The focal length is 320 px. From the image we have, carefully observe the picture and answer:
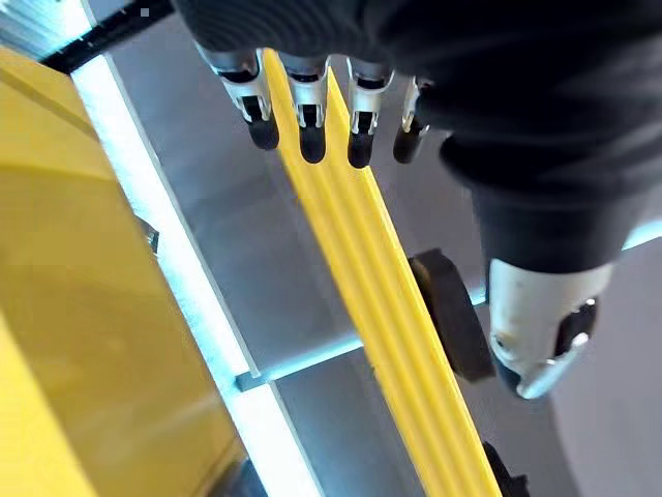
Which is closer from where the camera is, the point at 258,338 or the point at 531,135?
the point at 531,135

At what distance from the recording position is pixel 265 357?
3.715 feet

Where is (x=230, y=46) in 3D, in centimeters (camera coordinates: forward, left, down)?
(6.9, 2.3, -4.7)

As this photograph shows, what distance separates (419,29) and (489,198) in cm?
3.5

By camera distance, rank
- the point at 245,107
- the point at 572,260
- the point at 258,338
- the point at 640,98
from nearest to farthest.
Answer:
the point at 640,98 → the point at 572,260 → the point at 245,107 → the point at 258,338

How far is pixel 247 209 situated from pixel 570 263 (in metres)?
1.06

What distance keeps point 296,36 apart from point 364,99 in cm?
11.1

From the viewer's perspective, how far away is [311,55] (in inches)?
2.68

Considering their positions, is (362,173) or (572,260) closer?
(572,260)

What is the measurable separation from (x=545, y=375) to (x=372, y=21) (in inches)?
8.18

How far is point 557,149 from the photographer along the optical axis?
53 mm

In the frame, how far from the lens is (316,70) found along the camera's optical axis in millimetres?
142

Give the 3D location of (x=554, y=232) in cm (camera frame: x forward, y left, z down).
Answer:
(7.3, -4.9, -0.8)

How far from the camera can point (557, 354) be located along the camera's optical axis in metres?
0.17

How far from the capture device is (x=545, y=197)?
59 mm

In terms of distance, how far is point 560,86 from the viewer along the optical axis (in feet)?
0.15

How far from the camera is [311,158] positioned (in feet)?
0.63

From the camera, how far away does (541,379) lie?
0.638ft

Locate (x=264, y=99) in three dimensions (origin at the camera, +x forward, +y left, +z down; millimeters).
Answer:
(163, 37, -84)

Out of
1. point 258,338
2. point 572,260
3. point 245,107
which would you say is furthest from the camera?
point 258,338

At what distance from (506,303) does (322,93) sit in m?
0.14

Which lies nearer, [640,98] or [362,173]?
[640,98]

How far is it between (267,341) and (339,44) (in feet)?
3.71
